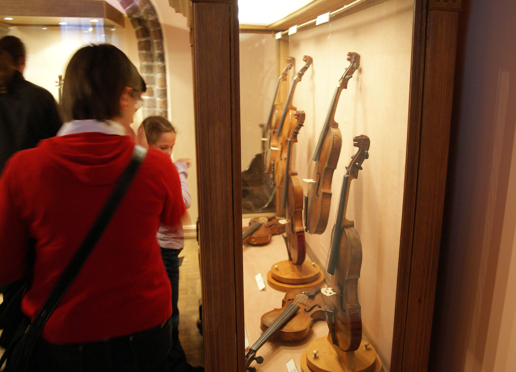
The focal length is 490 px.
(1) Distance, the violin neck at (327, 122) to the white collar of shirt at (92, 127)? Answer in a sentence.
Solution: The violin neck at (327, 122) and the white collar of shirt at (92, 127) sit about 2.4 feet from each other.
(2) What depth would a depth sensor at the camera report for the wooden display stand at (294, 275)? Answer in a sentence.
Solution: From the look of it, the wooden display stand at (294, 275) is 5.4 feet from the camera.
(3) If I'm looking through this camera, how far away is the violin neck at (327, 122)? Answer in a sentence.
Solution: The depth at the violin neck at (327, 122) is 5.1 feet.
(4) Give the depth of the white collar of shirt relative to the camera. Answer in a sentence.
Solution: Measured from the camera, the white collar of shirt is 3.8 feet away.
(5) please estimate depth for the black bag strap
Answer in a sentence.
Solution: The distance between the lens and the black bag strap is 3.8 feet.
